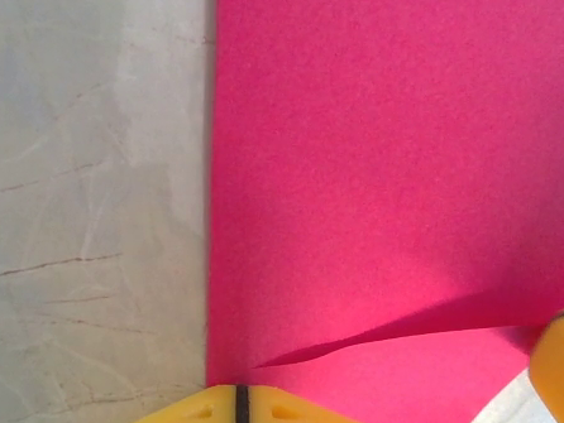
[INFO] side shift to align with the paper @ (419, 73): right by 3.1 centimeters
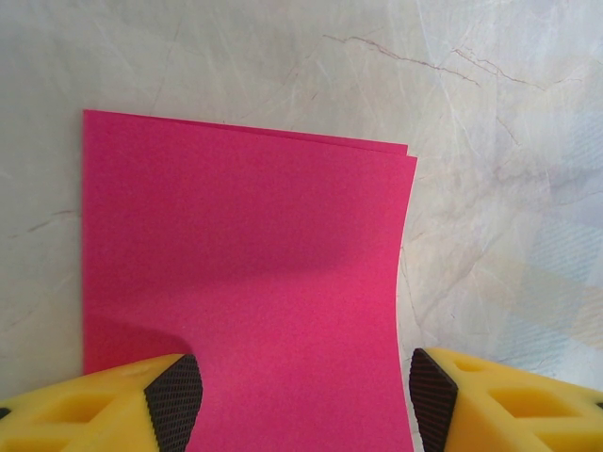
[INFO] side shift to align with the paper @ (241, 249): left by 1.4 centimeters
